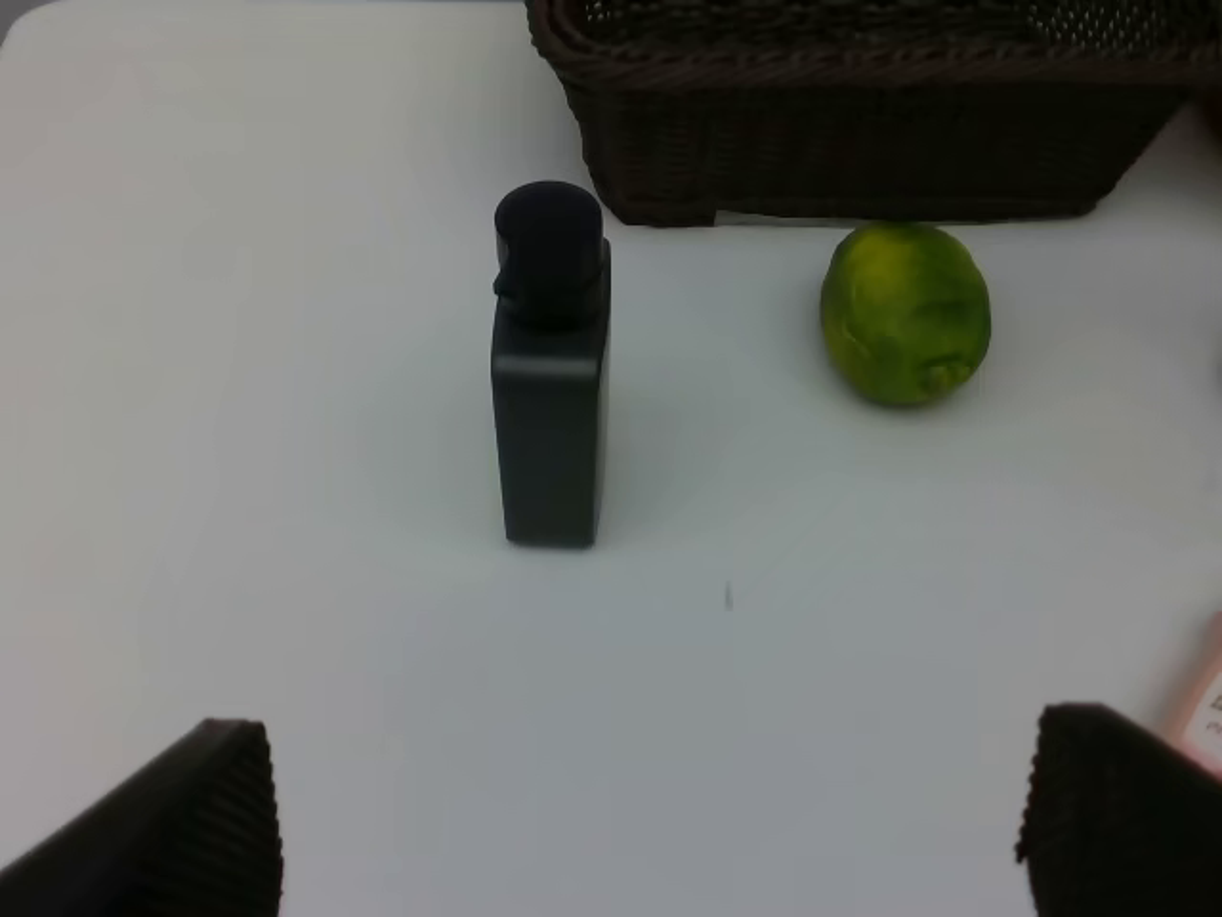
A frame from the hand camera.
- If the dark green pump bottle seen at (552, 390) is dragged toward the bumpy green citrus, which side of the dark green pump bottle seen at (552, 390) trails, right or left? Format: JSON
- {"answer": "left"}
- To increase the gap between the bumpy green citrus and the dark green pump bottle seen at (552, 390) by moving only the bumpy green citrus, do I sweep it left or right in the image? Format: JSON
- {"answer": "right"}
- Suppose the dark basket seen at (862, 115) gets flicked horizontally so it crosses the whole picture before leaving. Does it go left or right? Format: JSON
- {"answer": "left"}
